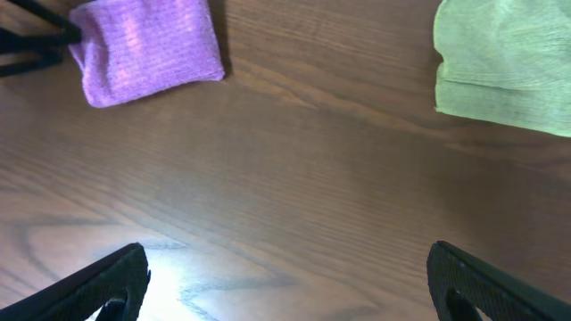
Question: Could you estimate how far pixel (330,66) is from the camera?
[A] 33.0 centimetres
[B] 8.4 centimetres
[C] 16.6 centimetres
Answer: [A] 33.0 centimetres

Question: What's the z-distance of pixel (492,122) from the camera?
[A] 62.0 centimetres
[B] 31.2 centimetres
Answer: [B] 31.2 centimetres

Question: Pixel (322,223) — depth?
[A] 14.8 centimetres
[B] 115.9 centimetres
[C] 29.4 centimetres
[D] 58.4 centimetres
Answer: [C] 29.4 centimetres

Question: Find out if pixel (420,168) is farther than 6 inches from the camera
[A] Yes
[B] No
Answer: [A] Yes

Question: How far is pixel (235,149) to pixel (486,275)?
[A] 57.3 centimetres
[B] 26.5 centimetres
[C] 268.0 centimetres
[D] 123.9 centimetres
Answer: [B] 26.5 centimetres

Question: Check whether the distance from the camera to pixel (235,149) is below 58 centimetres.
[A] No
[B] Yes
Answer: [B] Yes

